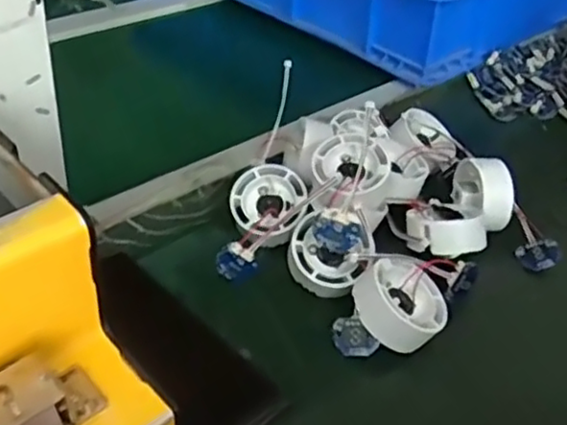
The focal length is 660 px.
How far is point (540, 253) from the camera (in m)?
0.475
